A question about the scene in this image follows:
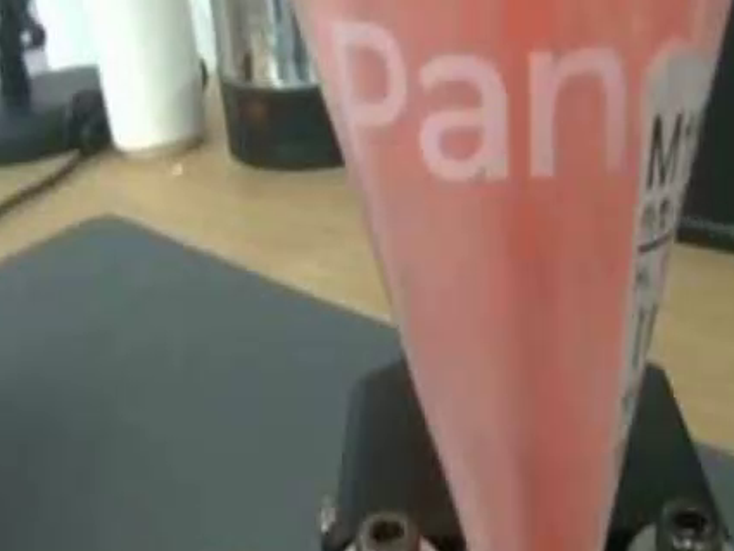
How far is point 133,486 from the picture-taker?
30.5 cm

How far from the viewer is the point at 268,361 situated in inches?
14.16

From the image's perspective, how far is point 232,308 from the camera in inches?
16.00

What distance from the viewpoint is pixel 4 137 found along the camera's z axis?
65.3cm

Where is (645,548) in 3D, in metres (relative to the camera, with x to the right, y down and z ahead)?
(0.034, 0.025, 0.100)

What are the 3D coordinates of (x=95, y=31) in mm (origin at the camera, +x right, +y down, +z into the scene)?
(-187, -127, 598)

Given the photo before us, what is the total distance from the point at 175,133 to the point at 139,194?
0.063m

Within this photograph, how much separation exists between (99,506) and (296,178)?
10.74 inches

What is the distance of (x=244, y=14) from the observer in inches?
21.47

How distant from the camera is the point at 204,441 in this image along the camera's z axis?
320 mm

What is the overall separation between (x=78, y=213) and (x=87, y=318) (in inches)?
5.89

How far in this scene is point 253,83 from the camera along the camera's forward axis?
555 mm

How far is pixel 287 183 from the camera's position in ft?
1.777

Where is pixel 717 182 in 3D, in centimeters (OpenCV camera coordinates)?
(16.1, -3.2, 37.3)

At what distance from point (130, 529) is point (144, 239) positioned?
22.4cm

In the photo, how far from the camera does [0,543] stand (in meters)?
0.293
